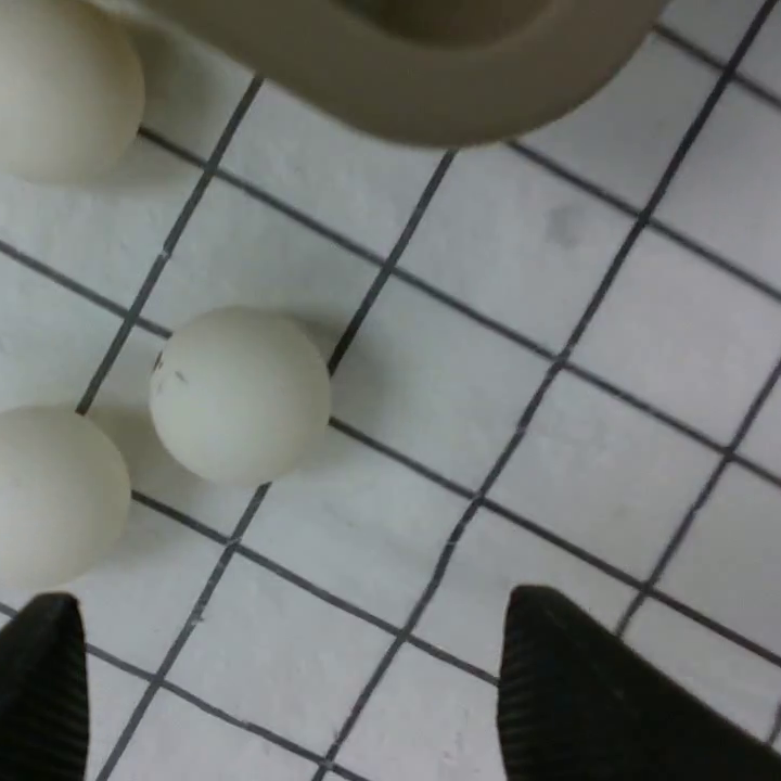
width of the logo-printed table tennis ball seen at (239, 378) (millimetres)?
Approx. 39 millimeters.
